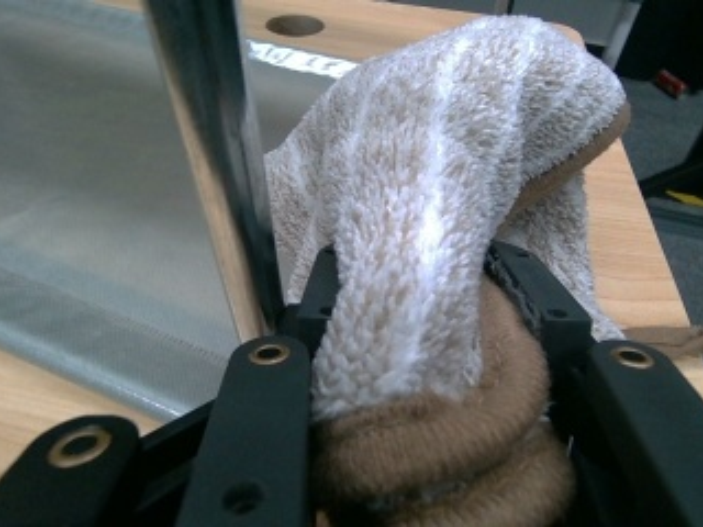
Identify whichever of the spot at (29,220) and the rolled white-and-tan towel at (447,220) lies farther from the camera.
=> The spot at (29,220).
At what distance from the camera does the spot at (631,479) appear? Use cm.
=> Around 5.3 cm.
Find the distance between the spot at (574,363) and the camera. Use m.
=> Around 0.077 m.
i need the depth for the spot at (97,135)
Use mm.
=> Around 283 mm.
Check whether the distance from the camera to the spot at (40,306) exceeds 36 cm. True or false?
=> False.
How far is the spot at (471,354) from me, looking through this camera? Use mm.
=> Around 75 mm.
